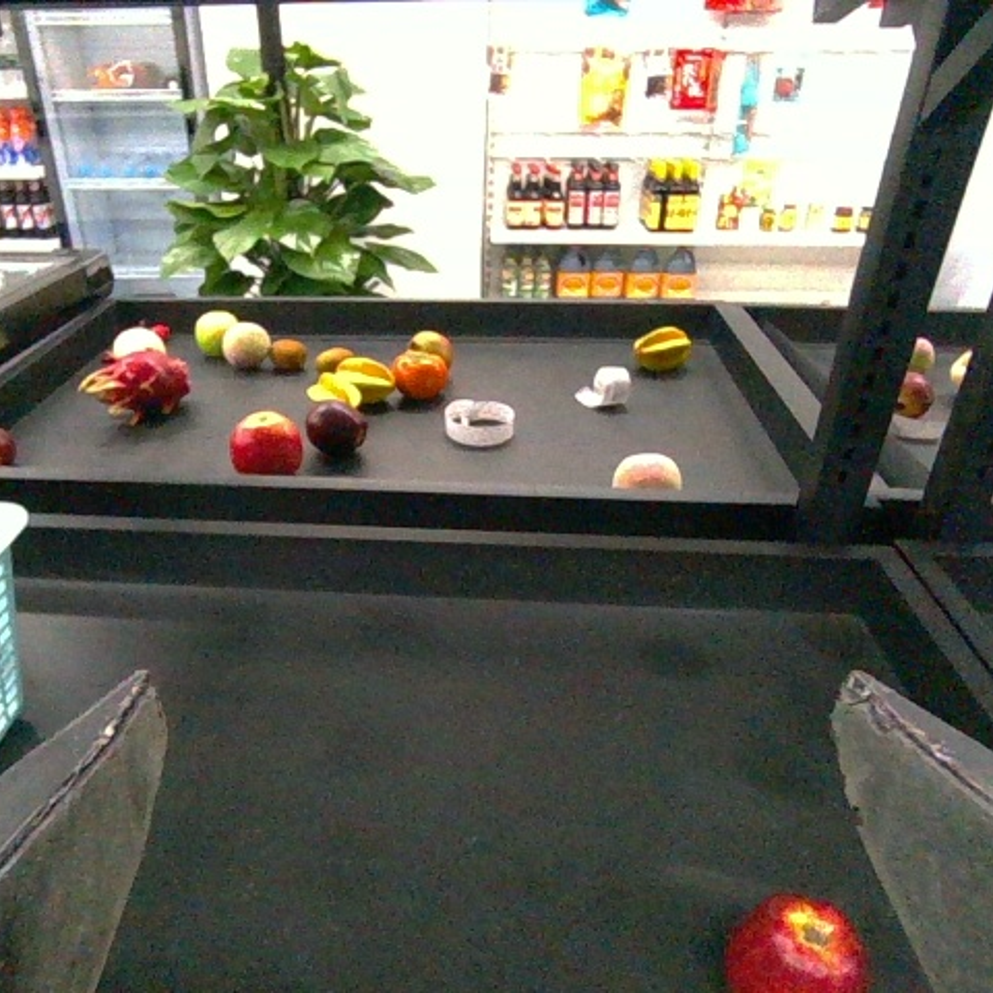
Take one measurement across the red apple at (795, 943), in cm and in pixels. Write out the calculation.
Real size: about 7.1 cm
Edges: (727, 943), (861, 943)
Size in pixels = 861 - 727 = 134 px
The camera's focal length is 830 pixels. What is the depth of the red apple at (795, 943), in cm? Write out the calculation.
Distance from the camera = focal length * real size / size in pixels = 830 * 7.1 / 134 = 44.0 cm
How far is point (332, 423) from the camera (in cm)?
108.6
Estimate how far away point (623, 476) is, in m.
0.970
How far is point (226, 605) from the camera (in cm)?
82.5
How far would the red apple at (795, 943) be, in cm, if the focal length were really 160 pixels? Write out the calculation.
Distance from the camera = focal length * real size / size in pixels = 160 * 7.1 / 134 = 8.5 cm
